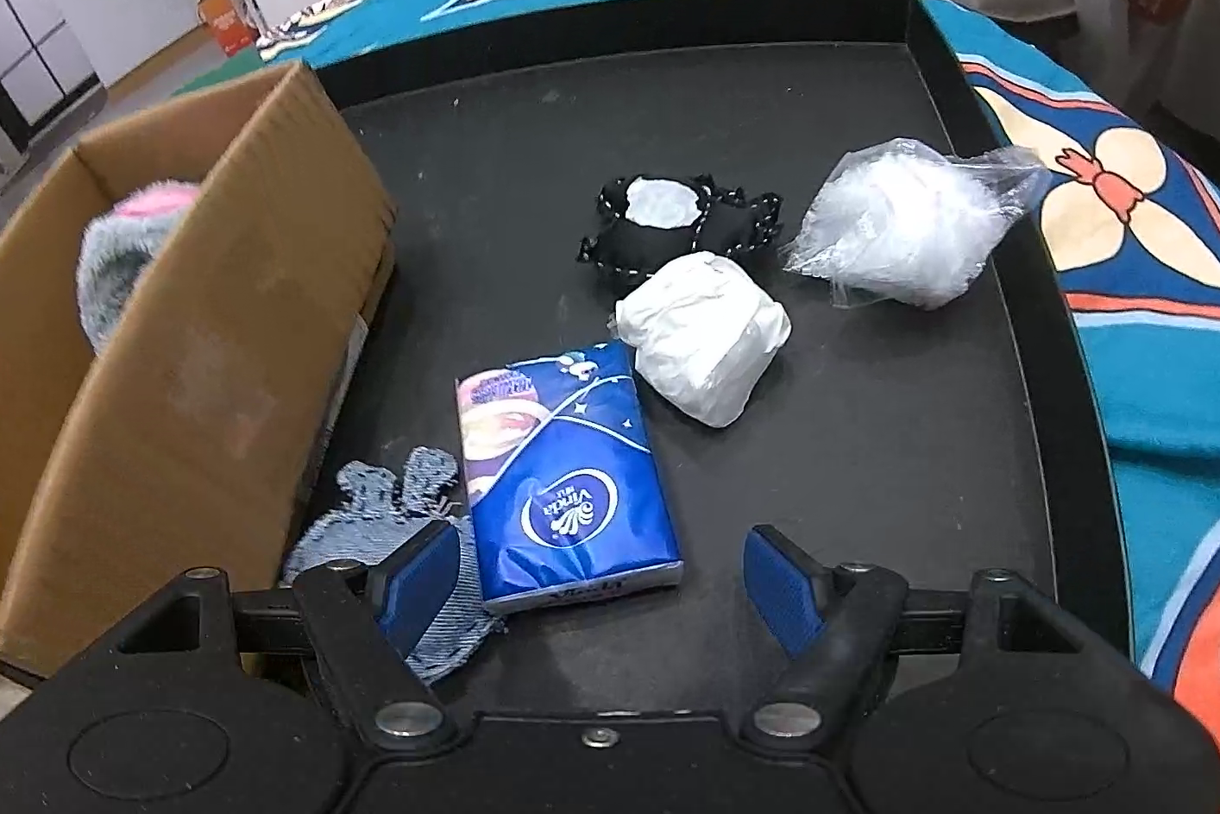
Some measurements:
Width across the blue tissue pack, please. Report lengths in cm.
~5.0cm.
Compare the depth of the blue tissue pack and the black tray. Which is farther?
The black tray.
What is the true 3D distance from the black tray at (1005, 293) to the blue tissue pack at (567, 472) (cm)?
~16.2cm.
